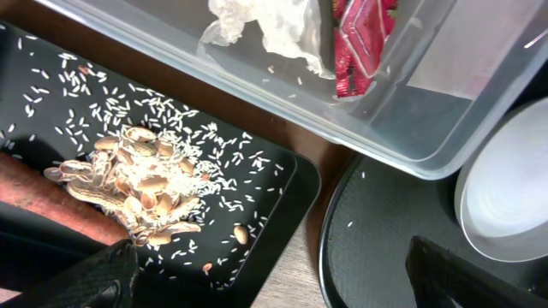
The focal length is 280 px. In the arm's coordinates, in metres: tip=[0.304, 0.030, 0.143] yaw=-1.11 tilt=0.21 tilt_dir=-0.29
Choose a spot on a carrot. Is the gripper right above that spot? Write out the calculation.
Carrot: pixel (47, 201)
Where the gripper would land: (248, 141)
Offset right in the image ≈ -0.156 m
Offset up in the image ≈ -0.039 m
Image right, in the arm's axes = (cos(yaw), sin(yaw)) = (cos(-1.11), sin(-1.11)) = (0.445, -0.896)
Image up, in the arm's axes = (-sin(yaw), cos(yaw)) = (0.896, 0.445)
Move = offset right × image right + offset up × image up = -0.156 × (0.445, -0.896) + (-0.039) × (0.896, 0.445) = (-0.104, 0.122) m
New position = tip + move = (0.304, 0.030) + (-0.104, 0.122) = (0.200, 0.152) m
Length of the move = √((-0.104)² + 0.122²) = 0.160 m
Lined up (within 0.02 m)? 0.160 ≥ 0.02, so no
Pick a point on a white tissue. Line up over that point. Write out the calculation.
White tissue: pixel (266, 25)
Where the gripper would land: (248, 141)
Offset right in the image ≈ 0.012 m
Offset up in the image ≈ 0.088 m
Image right, in the arm's axes = (cos(yaw), sin(yaw)) = (cos(-1.11), sin(-1.11)) = (0.445, -0.896)
Image up, in the arm's axes = (-sin(yaw), cos(yaw)) = (0.896, 0.445)
Move = offset right × image right + offset up × image up = 0.012 × (0.445, -0.896) + 0.088 × (0.896, 0.445) = (0.084, 0.028) m
New position = tip + move = (0.304, 0.030) + (0.084, 0.028) = (0.388, 0.058) m
Length of the move = √(0.084² + 0.028²) = 0.089 m
Lined up to begin with (within 0.02 m)? 0.089 ≥ 0.02, so no
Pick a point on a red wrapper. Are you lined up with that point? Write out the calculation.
Red wrapper: pixel (364, 38)
Where the gripper would land: (248, 141)
Offset right in the image ≈ 0.084 m
Offset up in the image ≈ 0.082 m
Image right, in the arm's axes = (cos(yaw), sin(yaw)) = (cos(-1.11), sin(-1.11)) = (0.445, -0.896)
Image up, in the arm's axes = (-sin(yaw), cos(yaw)) = (0.896, 0.445)
Move = offset right × image right + offset up × image up = 0.084 × (0.445, -0.896) + 0.082 × (0.896, 0.445) = (0.111, -0.039) m
New position = tip + move = (0.304, 0.030) + (0.111, -0.039) = (0.415, -0.009) m
Length of the move = √(0.111² + (-0.039)²) = 0.118 m
Lined up (within 0.02 m)? 0.118 ≥ 0.02, so no
